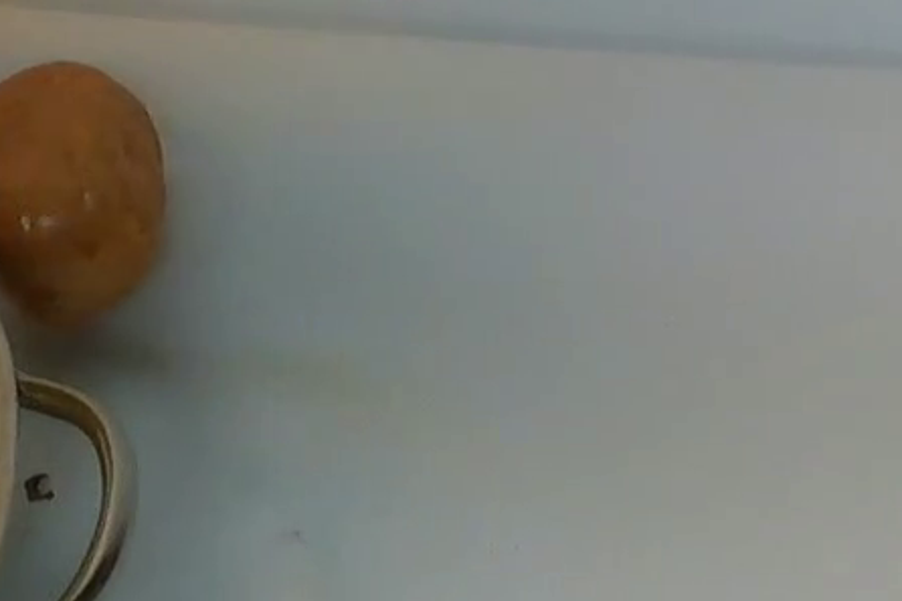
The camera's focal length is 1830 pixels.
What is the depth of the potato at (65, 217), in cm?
56.6
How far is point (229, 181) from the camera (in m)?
0.615
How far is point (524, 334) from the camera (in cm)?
57.9
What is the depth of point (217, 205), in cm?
61.0
